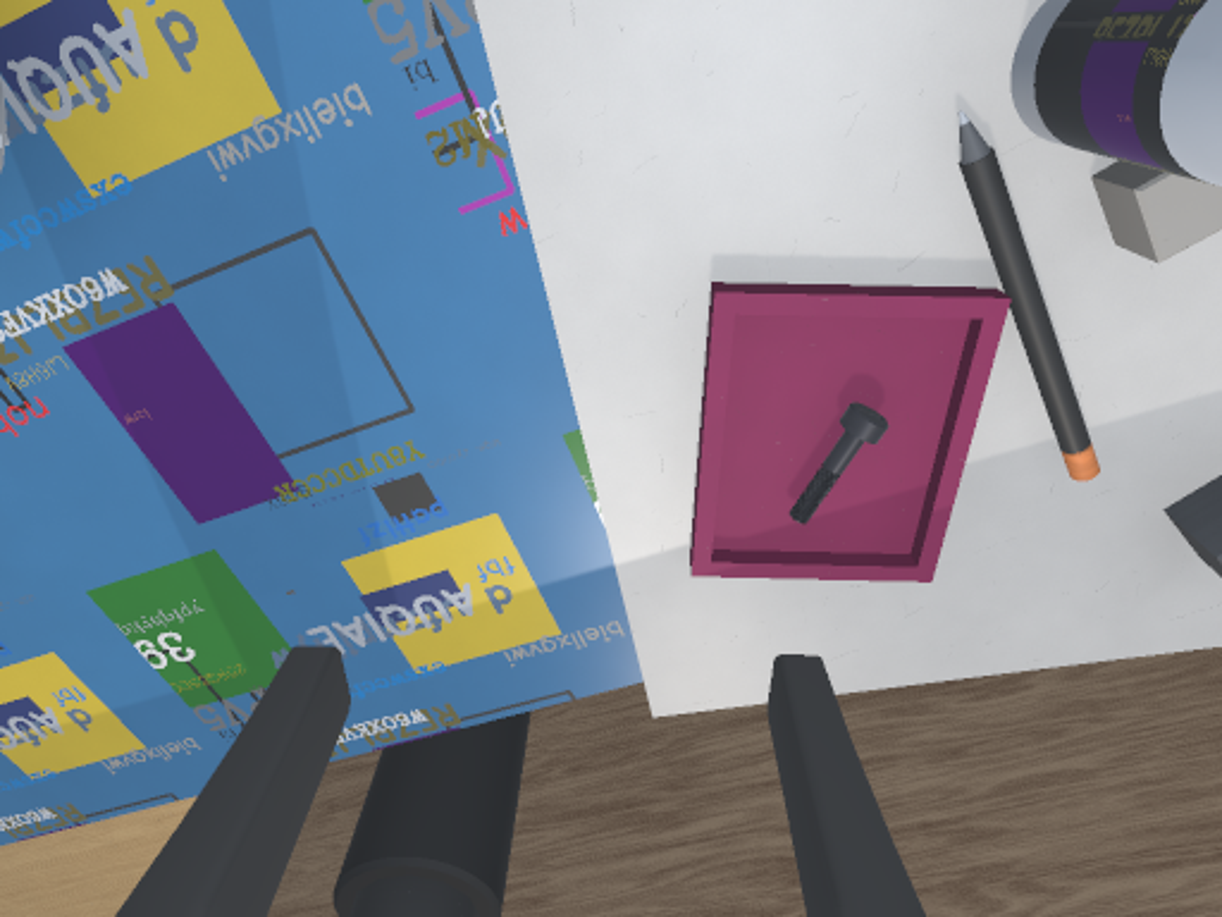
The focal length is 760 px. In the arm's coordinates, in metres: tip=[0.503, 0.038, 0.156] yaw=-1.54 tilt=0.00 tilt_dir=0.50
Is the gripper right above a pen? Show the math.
Pen: pixel (1025, 299)
Going straight down, the gripper lands at: (597, 326)
Gap right in the picture ≈ 0.137 m
Gap up in the picture ≈ 0.014 m
Picture right, in the arm's axes = (cos(yaw), sin(yaw)) = (cos(-1.54), sin(-1.54)) = (0.031, -1.000)
Picture up, in the arm's axes = (-sin(yaw), cos(yaw)) = (1.000, 0.031)
Move = gap right × picture right + gap up × picture up = 0.137 × (0.031, -1.000) + 0.014 × (1.000, 0.031) = (0.018, -0.137) m
Target = tip + move = (0.503, 0.038) + (0.018, -0.137) = (0.521, -0.099) m
Length of the move = √(0.018² + (-0.137)²) = 0.138 m
Lined up (within 0.02 m)? 0.138 ≥ 0.02, so no
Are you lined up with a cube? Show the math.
Cube: pixel (1156, 208)
Going straight down, the gripper lands at: (597, 326)
Gap right in the picture ≈ 0.159 m
Gap up in the picture ≈ 0.045 m
Picture right, in the arm's axes = (cos(yaw), sin(yaw)) = (cos(-1.54), sin(-1.54)) = (0.031, -1.000)
Picture up, in the arm's axes = (-sin(yaw), cos(yaw)) = (1.000, 0.031)
Move = gap right × picture right + gap up × picture up = 0.159 × (0.031, -1.000) + 0.045 × (1.000, 0.031) = (0.050, -0.158) m
Target = tip + move = (0.503, 0.038) + (0.050, -0.158) = (0.553, -0.120) m
Length of the move = √(0.050² + (-0.158)²) = 0.166 m
Lined up (within 0.02 m)? 0.166 ≥ 0.02, so no
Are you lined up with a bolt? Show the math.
Bolt: pixel (858, 431)
Going straight down, the gripper lands at: (597, 326)
Gap right in the picture ≈ 0.090 m
Gap up in the picture ≈ -0.030 m
Picture right, in the arm's axes = (cos(yaw), sin(yaw)) = (cos(-1.54), sin(-1.54)) = (0.031, -1.000)
Picture up, in the arm's axes = (-sin(yaw), cos(yaw)) = (1.000, 0.031)
Move = gap right × picture right + gap up × picture up = 0.090 × (0.031, -1.000) + (-0.030) × (1.000, 0.031) = (-0.027, -0.091) m
Target = tip + move = (0.503, 0.038) + (-0.027, -0.091) = (0.476, -0.053) m
Length of the move = √((-0.027)² + (-0.091)²) = 0.095 m
Lined up (within 0.02 m)? 0.095 ≥ 0.02, so no
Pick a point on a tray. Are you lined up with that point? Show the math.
Tray: pixel (798, 404)
Going straight down, the gripper lands at: (597, 326)
Gap right in the picture ≈ 0.071 m
Gap up in the picture ≈ -0.027 m
Picture right, in the arm's axes = (cos(yaw), sin(yaw)) = (cos(-1.54), sin(-1.54)) = (0.031, -1.000)
Picture up, in the arm's axes = (-sin(yaw), cos(yaw)) = (1.000, 0.031)
Move = gap right × picture right + gap up × picture up = 0.071 × (0.031, -1.000) + (-0.027) × (1.000, 0.031) = (-0.025, -0.072) m
Target = tip + move = (0.503, 0.038) + (-0.025, -0.072) = (0.478, -0.034) m
Length of the move = √((-0.025)² + (-0.072)²) = 0.076 m
Lined up (within 0.02 m)? 0.076 ≥ 0.02, so no
